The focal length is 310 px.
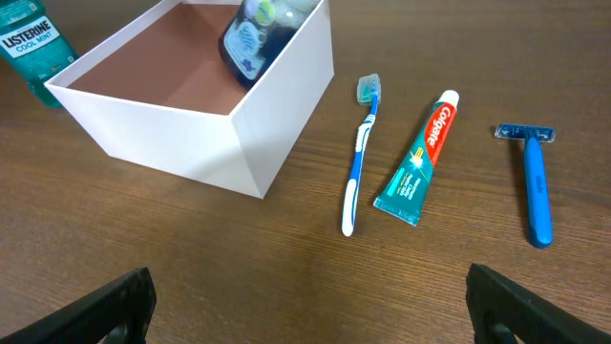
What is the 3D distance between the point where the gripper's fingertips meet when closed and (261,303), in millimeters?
132

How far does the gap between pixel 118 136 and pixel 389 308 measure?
0.27 m

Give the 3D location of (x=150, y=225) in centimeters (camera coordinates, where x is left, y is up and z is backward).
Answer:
(13.2, -4.7, -26.8)

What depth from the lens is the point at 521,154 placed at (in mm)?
259

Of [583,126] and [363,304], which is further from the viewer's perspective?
[583,126]

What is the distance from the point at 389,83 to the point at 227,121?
21.7cm

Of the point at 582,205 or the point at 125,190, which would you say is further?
the point at 125,190

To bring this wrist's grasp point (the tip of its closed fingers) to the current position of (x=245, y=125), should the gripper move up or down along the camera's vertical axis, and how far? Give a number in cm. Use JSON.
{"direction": "up", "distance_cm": 6.6}

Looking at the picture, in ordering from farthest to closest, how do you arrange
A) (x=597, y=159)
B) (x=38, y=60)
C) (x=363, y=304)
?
1. (x=38, y=60)
2. (x=597, y=159)
3. (x=363, y=304)

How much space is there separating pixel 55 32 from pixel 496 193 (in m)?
0.52

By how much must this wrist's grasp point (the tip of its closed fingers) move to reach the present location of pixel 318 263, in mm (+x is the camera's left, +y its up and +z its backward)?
(-12, -32, -129)

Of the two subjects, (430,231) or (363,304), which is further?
(430,231)

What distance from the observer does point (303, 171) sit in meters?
0.28

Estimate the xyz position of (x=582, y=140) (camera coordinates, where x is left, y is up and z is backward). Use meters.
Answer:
(-0.236, 0.025, -0.259)

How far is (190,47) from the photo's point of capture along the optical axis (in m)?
0.40

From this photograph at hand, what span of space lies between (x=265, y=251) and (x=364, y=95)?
0.621ft

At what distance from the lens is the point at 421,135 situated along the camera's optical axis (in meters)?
0.27

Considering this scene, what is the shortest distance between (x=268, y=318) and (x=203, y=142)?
5.22 inches

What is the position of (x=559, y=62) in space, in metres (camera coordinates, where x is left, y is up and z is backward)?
(-0.275, 0.116, -0.328)

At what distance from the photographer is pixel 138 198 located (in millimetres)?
290

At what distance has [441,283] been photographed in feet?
0.66

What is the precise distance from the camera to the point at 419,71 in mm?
354

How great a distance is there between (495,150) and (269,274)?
216 millimetres

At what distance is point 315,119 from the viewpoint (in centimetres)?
32.4

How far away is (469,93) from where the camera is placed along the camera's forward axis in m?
0.32

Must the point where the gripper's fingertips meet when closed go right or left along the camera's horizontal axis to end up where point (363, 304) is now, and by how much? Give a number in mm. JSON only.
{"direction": "right", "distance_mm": 40}

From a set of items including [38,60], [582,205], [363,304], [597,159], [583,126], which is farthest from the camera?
[38,60]
